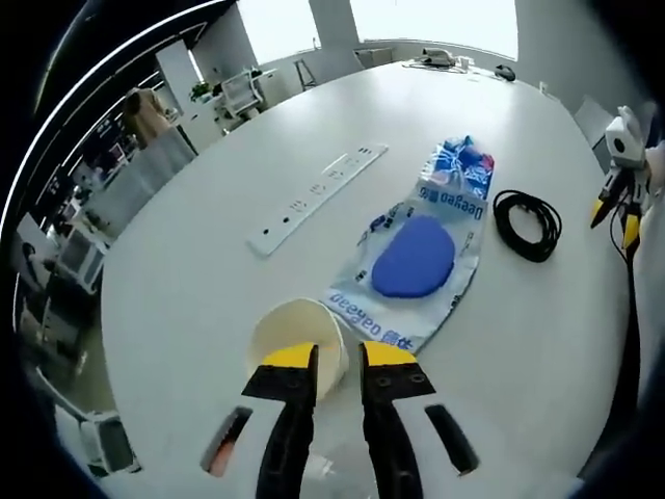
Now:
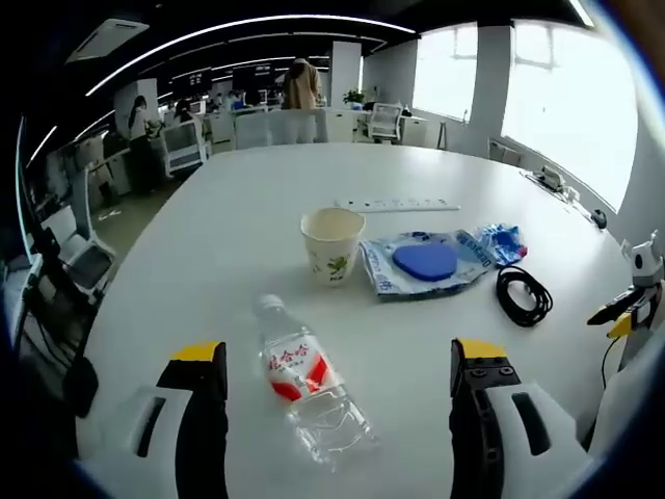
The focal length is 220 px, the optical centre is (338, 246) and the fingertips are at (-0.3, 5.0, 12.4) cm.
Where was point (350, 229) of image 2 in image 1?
[314, 323]
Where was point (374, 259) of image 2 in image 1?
[361, 317]
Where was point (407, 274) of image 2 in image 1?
[411, 300]
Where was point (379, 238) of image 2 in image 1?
[341, 272]
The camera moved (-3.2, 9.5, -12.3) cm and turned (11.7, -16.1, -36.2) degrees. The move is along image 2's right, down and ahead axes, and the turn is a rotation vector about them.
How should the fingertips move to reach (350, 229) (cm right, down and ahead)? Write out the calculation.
Same point in image 1: (314, 323)
Lens distortion: small
Without the rotation = (314, 323) rotated by (-11.7, 16.1, 36.2) degrees = (314, 360)
Disparity in y = 360 - 229 = 131 px
Pixels from centre = 360 - 246 = 114 px
Depth = (focal length * move down - pixels from centre * move ahead) / disparity = (220 * 9.5 - 114 * (-12.3)) / 131 = (2090 - (-1402.2)) / 131 = 3492.2 / 131 = 26.7 cm
Right of the camera = (x - centre x) * depth / focal length = (350 - 338) * 26.7 / 220 = 1.5 cm
Down from the camera = (y - centre y) * depth / focal length = (229 - 246) * 26.7 / 220 = -2.1 cm
Offset = (right, down, depth) - fingertips = (1.5, -2.1, 26.7) - (-0.3, 5.0, 12.4) = (1.8, -7.1, 14.3) cm
Between the fingers? no
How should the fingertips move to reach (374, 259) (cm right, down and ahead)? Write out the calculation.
Same point in image 1: (361, 317)
Lens distortion: small
Without the rotation = (361, 317) rotated by (-11.7, 16.1, 36.2) degrees = (358, 393)
Disparity in y = 393 - 259 = 134 px
Pixels from centre = 393 - 246 = 147 px
Depth = (focal length * move down - pixels from centre * move ahead) / disparity = (220 * 9.5 - 147 * (-12.3)) / 134 = (2090 - (-1808.1)) / 134 = 3898.1 / 134 = 29.1 cm
Right of the camera = (x - centre x) * depth / focal length = (374 - 338) * 29.1 / 220 = 4.8 cm
Down from the camera = (y - centre y) * depth / focal length = (259 - 246) * 29.1 / 220 = 1.7 cm
Offset = (right, down, depth) - fingertips = (4.8, 1.7, 29.1) - (-0.3, 5.0, 12.4) = (5.1, -3.3, 16.7) cm
Between the fingers? no
